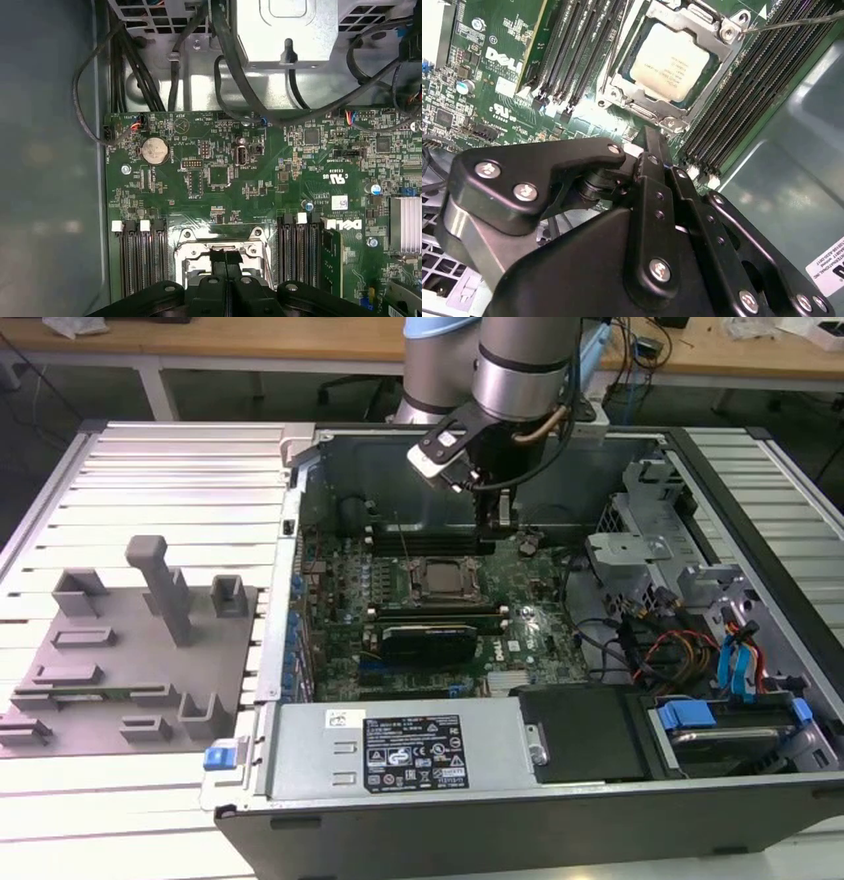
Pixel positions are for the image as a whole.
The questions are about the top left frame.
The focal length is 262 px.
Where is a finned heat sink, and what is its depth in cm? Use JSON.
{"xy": [405, 225], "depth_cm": 20.0}
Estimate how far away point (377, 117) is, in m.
0.209
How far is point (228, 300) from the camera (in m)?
0.113
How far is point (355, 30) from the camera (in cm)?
20.8
